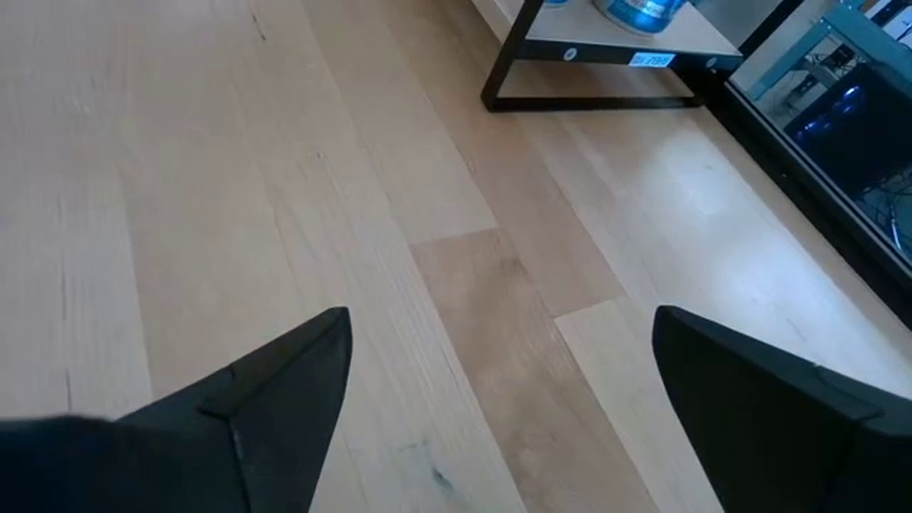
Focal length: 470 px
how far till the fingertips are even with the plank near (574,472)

0.027 m

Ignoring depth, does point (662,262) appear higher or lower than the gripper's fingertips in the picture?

Higher

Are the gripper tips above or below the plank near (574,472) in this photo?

Above

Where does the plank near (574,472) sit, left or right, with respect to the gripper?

Right

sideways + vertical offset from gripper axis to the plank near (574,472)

0.031 m right, 0.071 m down

